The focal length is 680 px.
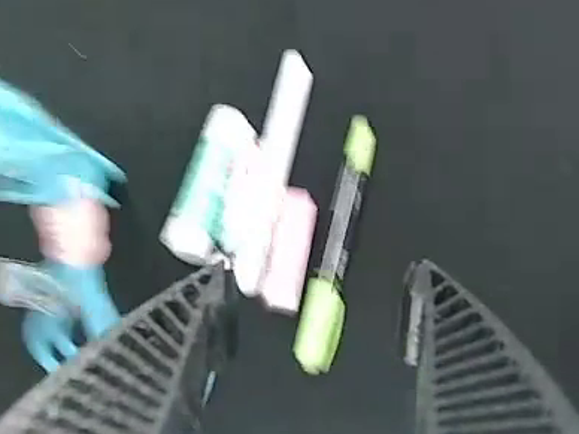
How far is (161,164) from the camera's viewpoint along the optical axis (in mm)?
353

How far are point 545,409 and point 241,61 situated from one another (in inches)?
12.07

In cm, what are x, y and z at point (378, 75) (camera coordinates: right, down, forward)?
(5.0, -7.9, 37.3)

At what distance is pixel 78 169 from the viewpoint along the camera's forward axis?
310mm

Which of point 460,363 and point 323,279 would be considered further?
point 323,279

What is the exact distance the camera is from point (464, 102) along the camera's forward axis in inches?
14.68

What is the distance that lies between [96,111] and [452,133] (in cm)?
19.3

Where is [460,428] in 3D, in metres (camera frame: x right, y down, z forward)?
(0.022, 0.027, 0.089)

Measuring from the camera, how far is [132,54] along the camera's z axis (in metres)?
0.367

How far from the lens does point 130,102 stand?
360 mm

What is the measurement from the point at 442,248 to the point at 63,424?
0.284 metres

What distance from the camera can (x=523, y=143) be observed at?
36.9 cm

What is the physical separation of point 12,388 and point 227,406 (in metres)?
0.099

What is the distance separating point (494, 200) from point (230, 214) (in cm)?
14.0

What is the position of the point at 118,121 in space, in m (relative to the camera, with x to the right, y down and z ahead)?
(-0.091, -0.051, 0.357)

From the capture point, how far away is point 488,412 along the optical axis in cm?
9.2

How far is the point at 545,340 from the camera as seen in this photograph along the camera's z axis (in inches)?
13.54

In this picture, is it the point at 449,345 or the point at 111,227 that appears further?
the point at 111,227

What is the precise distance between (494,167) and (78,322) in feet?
0.747

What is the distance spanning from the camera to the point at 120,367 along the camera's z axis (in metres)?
0.100

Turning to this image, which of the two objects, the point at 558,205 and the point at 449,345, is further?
the point at 558,205
